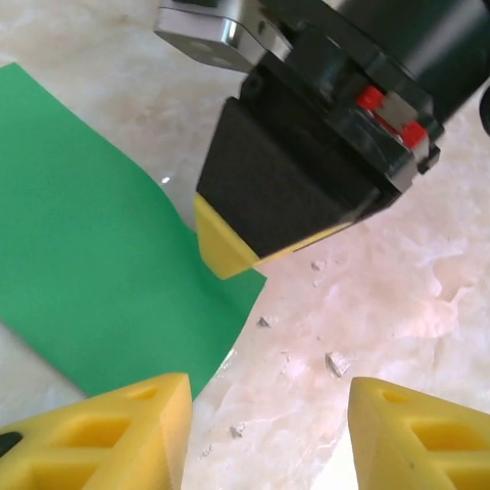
The green sheet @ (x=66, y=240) — how far ahead of the fingertips along the approach axis?
=> 108 mm
How far must the arm move sideways so the gripper is aligned with the green sheet?
=> 100 mm left
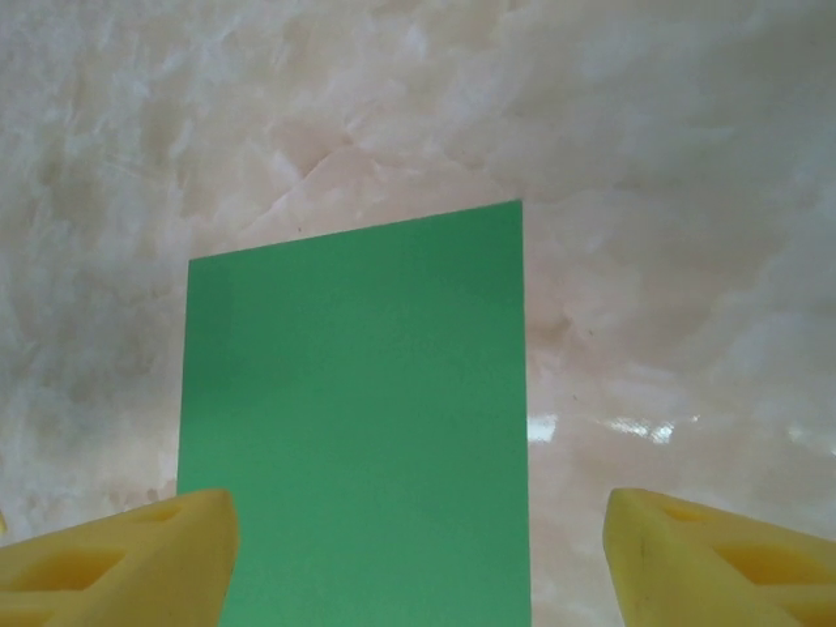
The green paper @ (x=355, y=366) — how far ahead of the fingertips along the approach axis?
=> 117 mm
How far must the arm move sideways so the gripper is aligned with the green paper?
=> 26 mm left
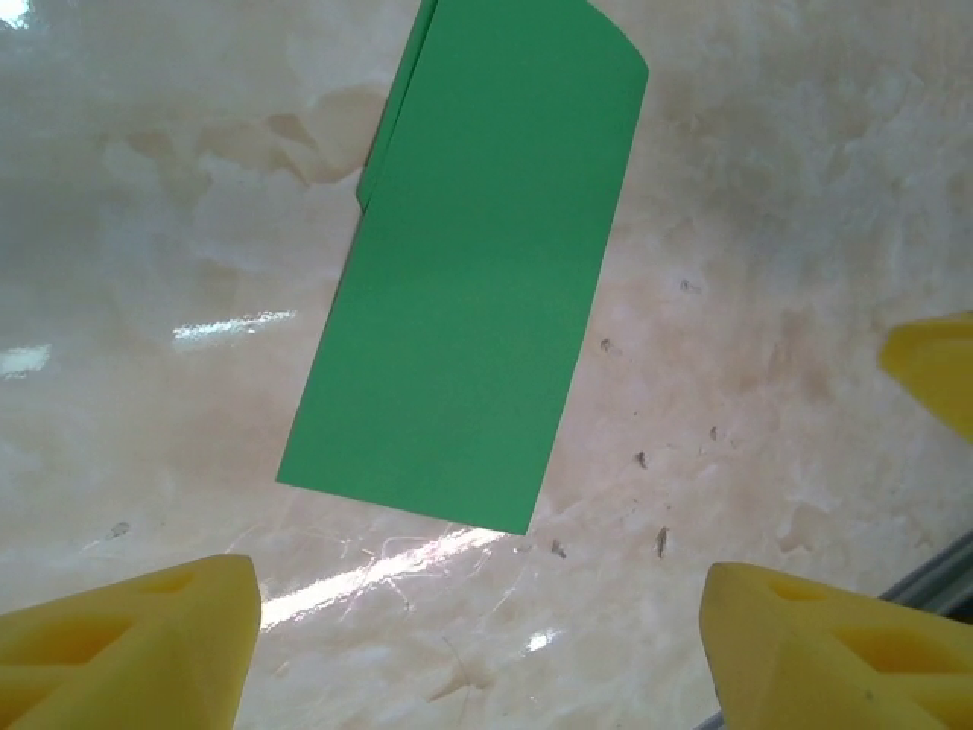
The green paper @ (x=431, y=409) — how far ahead of the fingertips along the approach axis?
=> 108 mm
How far must the arm move sideways so the gripper is aligned with the green paper?
=> 17 mm left
